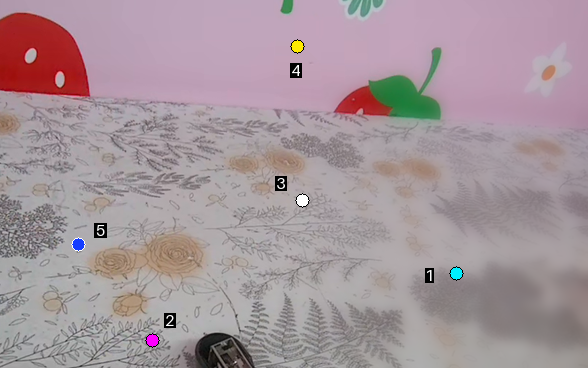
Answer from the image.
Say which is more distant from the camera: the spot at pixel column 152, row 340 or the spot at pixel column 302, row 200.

the spot at pixel column 302, row 200

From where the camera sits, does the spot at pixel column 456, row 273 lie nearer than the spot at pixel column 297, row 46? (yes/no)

yes

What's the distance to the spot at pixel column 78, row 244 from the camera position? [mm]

326 millimetres from the camera.

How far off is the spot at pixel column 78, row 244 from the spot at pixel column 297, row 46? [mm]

Roughly 350 millimetres in a straight line.

